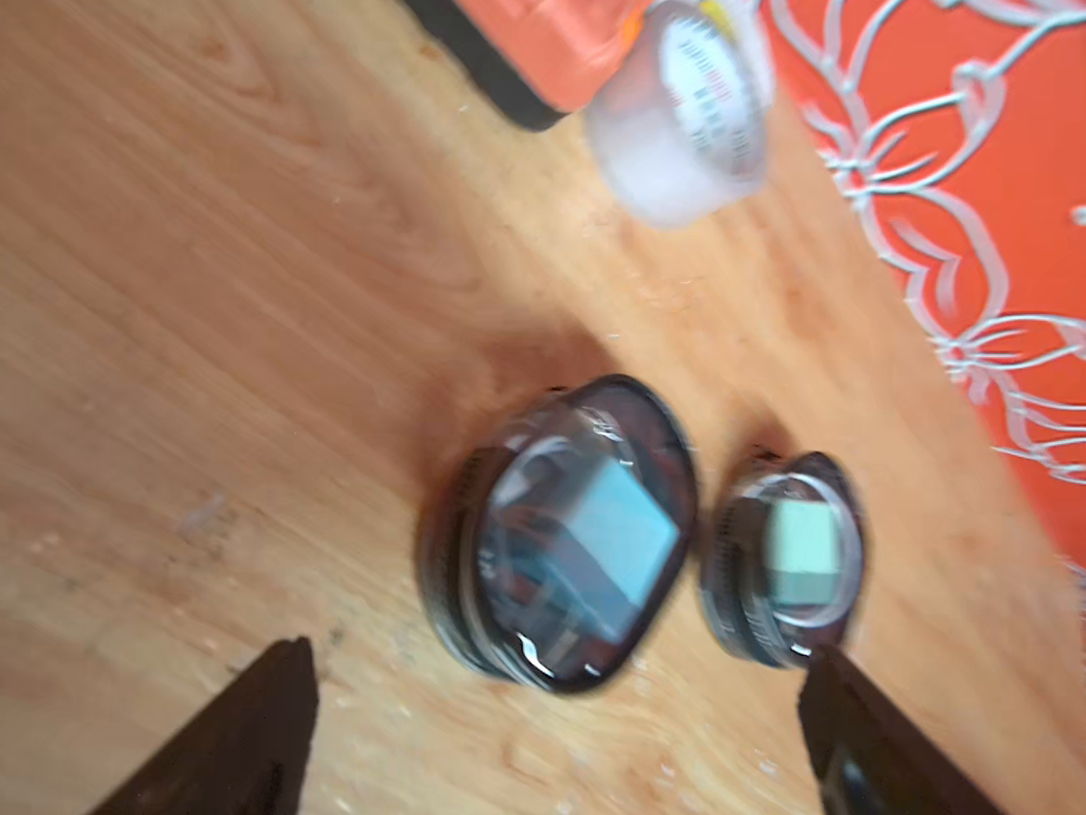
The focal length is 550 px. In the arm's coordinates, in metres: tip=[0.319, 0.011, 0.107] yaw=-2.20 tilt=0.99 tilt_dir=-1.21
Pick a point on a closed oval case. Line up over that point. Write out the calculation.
Closed oval case: pixel (449, 567)
Going straight down, the gripper lands at: (365, 621)
Error right in the image ≈ 0.017 m
Error up in the image ≈ 0.014 m
Image right, in the arm's axes = (cos(yaw), sin(yaw)) = (cos(-2.20), sin(-2.20)) = (-0.589, -0.808)
Image up, in the arm's axes = (-sin(yaw), cos(yaw)) = (0.808, -0.589)
Move = error right × image right + error up × image up = 0.017 × (-0.589, -0.808) + 0.014 × (0.808, -0.589) = (0.001, -0.022) m
Goal = tip + move = (0.319, 0.011) + (0.001, -0.022) = (0.320, -0.011) m
Distance to move = √(0.001² + (-0.022)²) = 0.022 m
Lined up before the move (within 0.02 m)? 0.022 ≥ 0.02, so no
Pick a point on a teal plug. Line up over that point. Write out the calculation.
Teal plug: pixel (802, 544)
Going straight down, the gripper lands at: (365, 621)
Error right in the image ≈ 0.199 m
Error up in the image ≈ 0.020 m
Image right, in the arm's axes = (cos(yaw), sin(yaw)) = (cos(-2.20), sin(-2.20)) = (-0.589, -0.808)
Image up, in the arm's axes = (-sin(yaw), cos(yaw)) = (0.808, -0.589)
Move = error right × image right + error up × image up = 0.199 × (-0.589, -0.808) + 0.020 × (0.808, -0.589) = (-0.101, -0.173) m
Goal = tip + move = (0.319, 0.011) + (-0.101, -0.173) = (0.218, -0.162) m
Distance to move = √((-0.101)² + (-0.173)²) = 0.200 m
Lined up before the move (within 0.02 m)? 0.200 ≥ 0.02, so no
